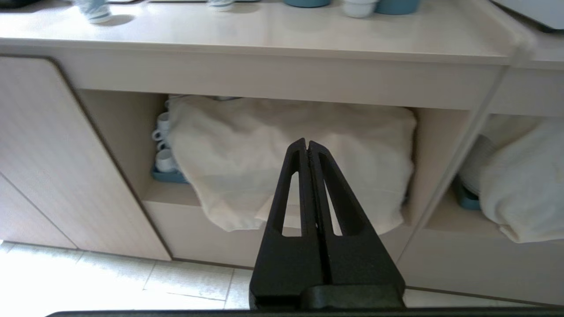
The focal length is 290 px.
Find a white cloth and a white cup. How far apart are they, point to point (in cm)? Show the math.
White cloth: pixel (231, 135), depth ≈ 81.8 cm
White cup: pixel (165, 162), depth ≈ 89.3 cm
Difference in the image plane ≈ 23.3 cm
Depth difference = 89.3 - 81.8 = 7.5 cm
Distance = √(difference in the image plane² + depth difference²) = √(23.3² + 7.5²) = 24.5 cm
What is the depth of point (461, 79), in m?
0.482
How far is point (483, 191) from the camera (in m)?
0.761
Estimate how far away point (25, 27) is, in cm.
57.6
